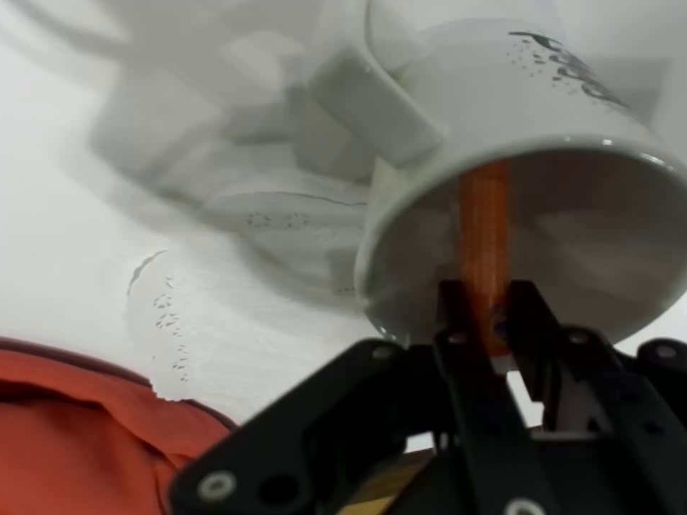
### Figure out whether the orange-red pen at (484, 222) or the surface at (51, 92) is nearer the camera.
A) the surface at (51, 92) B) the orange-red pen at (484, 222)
B

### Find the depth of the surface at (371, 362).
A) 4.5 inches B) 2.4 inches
A

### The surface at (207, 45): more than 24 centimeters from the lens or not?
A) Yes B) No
B

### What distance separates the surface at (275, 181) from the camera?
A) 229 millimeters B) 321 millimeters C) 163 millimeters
A

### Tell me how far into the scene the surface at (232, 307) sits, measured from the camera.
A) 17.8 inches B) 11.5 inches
B

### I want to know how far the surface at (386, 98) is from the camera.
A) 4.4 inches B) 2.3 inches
A

